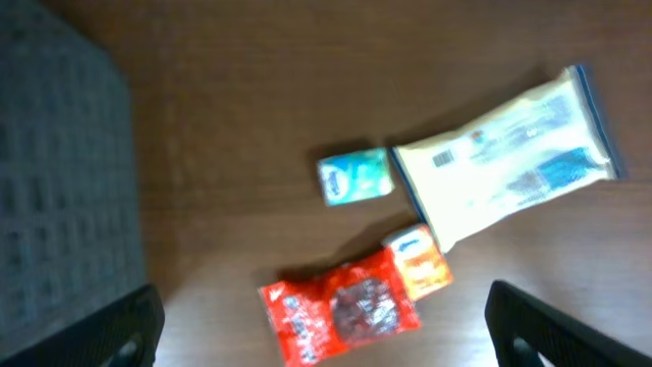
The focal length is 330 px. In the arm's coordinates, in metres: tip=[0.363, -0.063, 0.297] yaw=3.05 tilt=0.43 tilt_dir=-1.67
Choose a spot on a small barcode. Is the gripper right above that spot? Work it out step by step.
Small barcode: at (442, 158)
Spot straight below the gripper: (325, 204)
Gap right in the image ~ 0.130 m
Gap up in the image ~ 0.056 m
Image right, in the arm's axes = (cos(yaw), sin(yaw)) = (cos(3.05), sin(3.05)) = (-0.996, 0.091)
Image up, in the arm's axes = (-sin(yaw), cos(yaw)) = (-0.091, -0.996)
Move = gap right * image right + gap up * image up = 0.130 * (-0.996, 0.091) + 0.056 * (-0.091, -0.996) = (-0.135, -0.044) m
New position = tip + move = (0.363, -0.063) + (-0.135, -0.044) = (0.228, -0.107) m
Distance to move = sqrt((-0.135)**2 + (-0.044)**2) = 0.142 m
Lined up (within 0.02 m)? 0.142 >= 0.02, so no
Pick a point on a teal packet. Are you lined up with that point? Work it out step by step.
Teal packet: at (354, 172)
Spot straight below the gripper: (325, 204)
Gap right in the image ~ 0.031 m
Gap up in the image ~ 0.039 m
Image right, in the arm's axes = (cos(yaw), sin(yaw)) = (cos(3.05), sin(3.05)) = (-0.996, 0.091)
Image up, in the arm's axes = (-sin(yaw), cos(yaw)) = (-0.091, -0.996)
Move = gap right * image right + gap up * image up = 0.031 * (-0.996, 0.091) + 0.039 * (-0.091, -0.996) = (-0.034, -0.036) m
New position = tip + move = (0.363, -0.063) + (-0.034, -0.036) = (0.329, -0.099) m
Distance to move = sqrt((-0.034)**2 + (-0.036)**2) = 0.050 m
Lined up (within 0.02 m)? 0.050 >= 0.02, so no
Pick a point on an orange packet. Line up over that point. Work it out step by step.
Orange packet: at (420, 261)
Spot straight below the gripper: (325, 204)
Gap right in the image ~ 0.109 m
Gap up in the image ~ -0.061 m
Image right, in the arm's axes = (cos(yaw), sin(yaw)) = (cos(3.05), sin(3.05)) = (-0.996, 0.091)
Image up, in the arm's axes = (-sin(yaw), cos(yaw)) = (-0.091, -0.996)
Move = gap right * image right + gap up * image up = 0.109 * (-0.996, 0.091) + (-0.061) * (-0.091, -0.996) = (-0.103, 0.071) m
New position = tip + move = (0.363, -0.063) + (-0.103, 0.071) = (0.260, 0.008) m
Distance to move = sqrt((-0.103)**2 + 0.071**2) = 0.125 m
Lined up before moving (within 0.02 m)? 0.125 >= 0.02, so no
